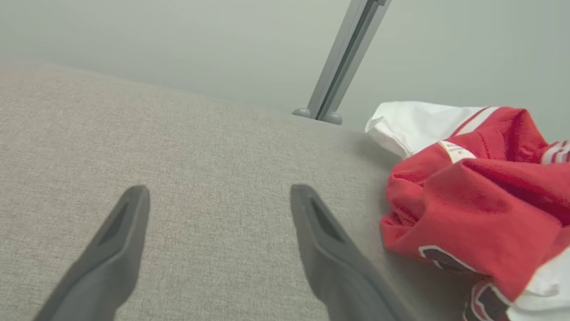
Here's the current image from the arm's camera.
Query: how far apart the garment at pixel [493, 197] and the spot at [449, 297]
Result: About 84 millimeters
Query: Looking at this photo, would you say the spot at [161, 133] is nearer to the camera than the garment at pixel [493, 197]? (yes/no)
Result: No
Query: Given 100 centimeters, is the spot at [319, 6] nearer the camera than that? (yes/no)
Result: Yes
